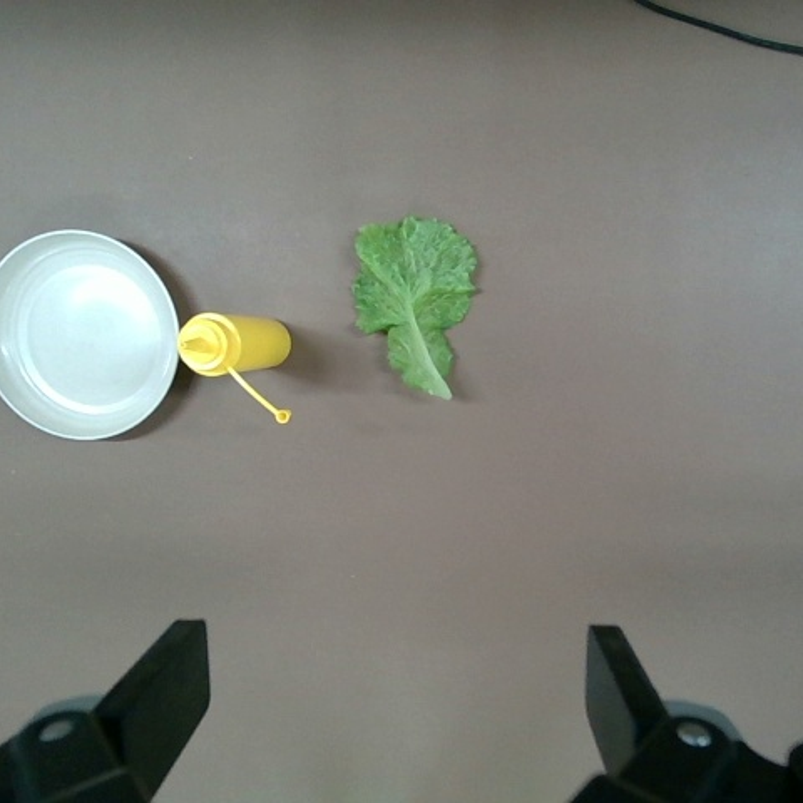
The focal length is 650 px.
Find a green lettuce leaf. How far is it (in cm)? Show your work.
Pixel: (414, 288)
Edges: (392, 367), (426, 219)
Size in pixels = √((426 - 392)² + (367 - 219)²) = 152 px
Physical size ≈ 14.1 cm
Depth = focal length · physical size / size in pixels = 650 · 14.1 / 152 = 60.3 cm
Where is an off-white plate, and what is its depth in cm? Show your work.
Pixel: (76, 317)
Edges: (78, 231), (78, 439)
Size in pixels = 439 - 231 = 208 px
Physical size ≈ 19.8 cm
Depth = focal length · physical size / size in pixels = 650 · 19.8 / 208 = 61.9 cm
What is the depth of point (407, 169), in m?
0.601
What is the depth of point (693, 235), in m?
0.592
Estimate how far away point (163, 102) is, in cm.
60.7
